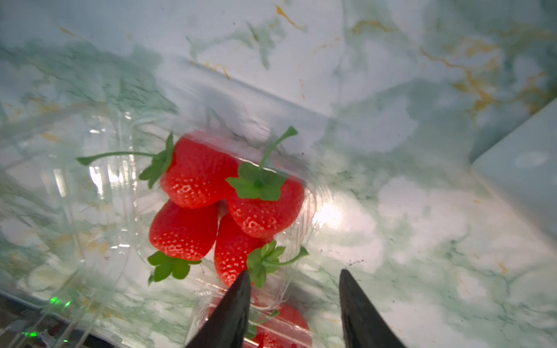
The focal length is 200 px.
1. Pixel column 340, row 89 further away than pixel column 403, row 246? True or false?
False.
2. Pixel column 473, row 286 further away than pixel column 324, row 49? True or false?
True.
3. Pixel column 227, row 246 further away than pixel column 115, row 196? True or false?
False.
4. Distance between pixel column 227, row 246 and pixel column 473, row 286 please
Roughly 6.5 in.
